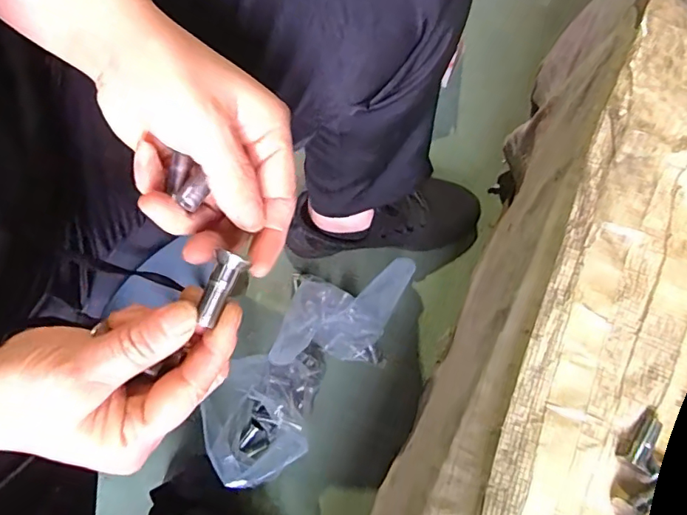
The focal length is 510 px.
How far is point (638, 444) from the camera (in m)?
0.324
